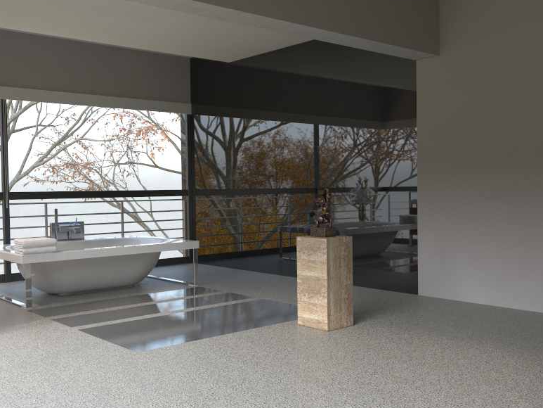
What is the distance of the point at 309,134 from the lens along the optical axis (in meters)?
7.28

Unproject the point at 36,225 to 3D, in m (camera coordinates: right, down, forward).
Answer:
(-3.41, 0.31, 9.05)

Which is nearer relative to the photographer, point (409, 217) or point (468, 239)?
point (468, 239)

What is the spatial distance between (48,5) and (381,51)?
3089 millimetres

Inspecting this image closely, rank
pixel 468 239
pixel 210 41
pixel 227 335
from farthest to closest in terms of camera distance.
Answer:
pixel 210 41
pixel 468 239
pixel 227 335

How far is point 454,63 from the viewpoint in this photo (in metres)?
5.80

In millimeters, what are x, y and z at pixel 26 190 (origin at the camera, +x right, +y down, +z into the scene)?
(-3513, -196, 8959)

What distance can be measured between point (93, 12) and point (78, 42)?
2.19m

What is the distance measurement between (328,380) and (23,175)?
723 inches

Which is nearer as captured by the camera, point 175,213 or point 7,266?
point 7,266

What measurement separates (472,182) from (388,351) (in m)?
2.26

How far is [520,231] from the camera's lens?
5.35m

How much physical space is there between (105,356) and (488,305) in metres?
3.38

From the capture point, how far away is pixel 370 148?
659 centimetres

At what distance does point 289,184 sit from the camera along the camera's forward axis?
7.56 meters

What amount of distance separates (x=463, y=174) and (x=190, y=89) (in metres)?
4.71

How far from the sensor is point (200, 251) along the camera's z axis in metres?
9.05

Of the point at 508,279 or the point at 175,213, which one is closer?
the point at 508,279

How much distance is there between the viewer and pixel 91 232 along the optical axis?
9.70m

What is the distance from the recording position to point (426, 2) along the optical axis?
18.9 feet

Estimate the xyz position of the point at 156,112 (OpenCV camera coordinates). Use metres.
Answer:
(-2.03, -1.60, 10.98)

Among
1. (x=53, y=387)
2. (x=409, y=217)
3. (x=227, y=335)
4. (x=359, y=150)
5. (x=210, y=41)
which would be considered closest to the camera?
(x=53, y=387)

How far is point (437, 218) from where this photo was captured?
598cm
